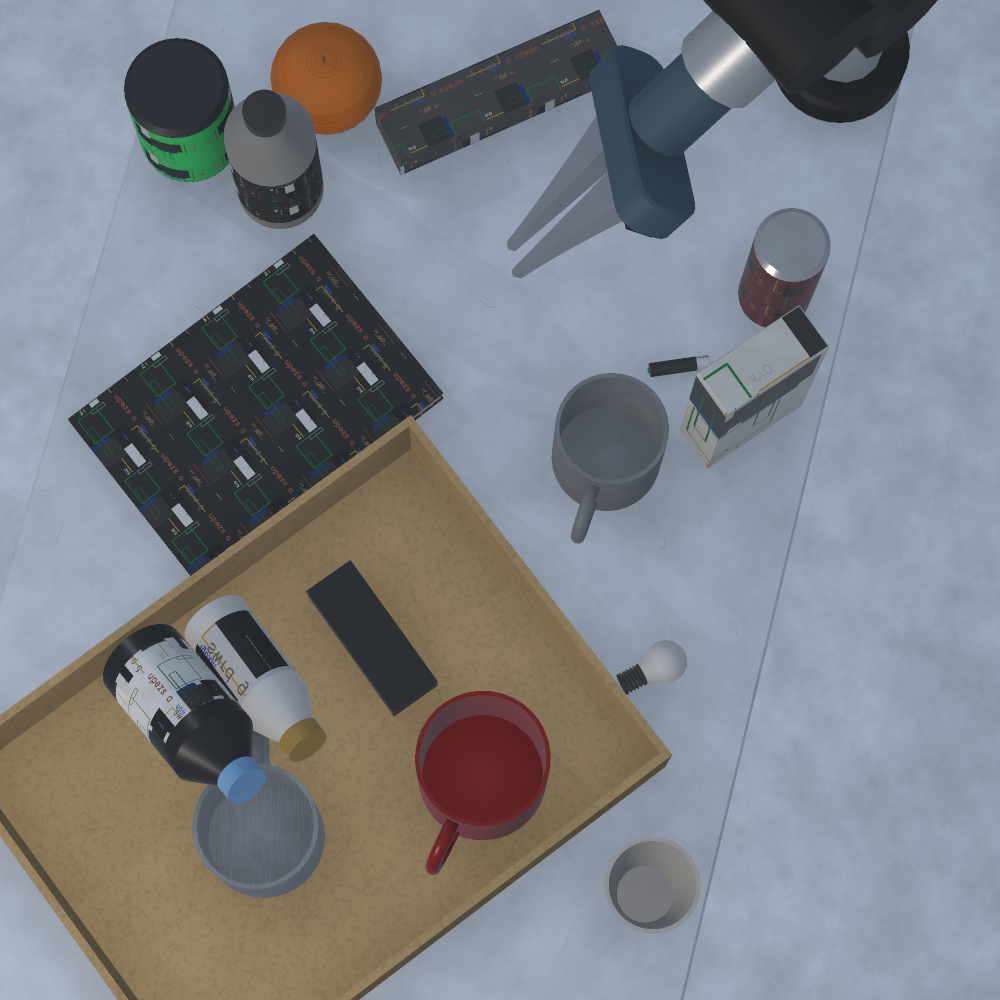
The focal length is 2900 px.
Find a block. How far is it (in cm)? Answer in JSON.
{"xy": [372, 638], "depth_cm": 205.2}
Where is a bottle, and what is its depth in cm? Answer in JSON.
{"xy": [274, 159], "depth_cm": 201.2}
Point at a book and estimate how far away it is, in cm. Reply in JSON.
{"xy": [254, 404], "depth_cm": 209.8}
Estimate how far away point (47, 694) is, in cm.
200.7
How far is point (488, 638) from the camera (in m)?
2.079
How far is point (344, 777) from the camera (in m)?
2.058
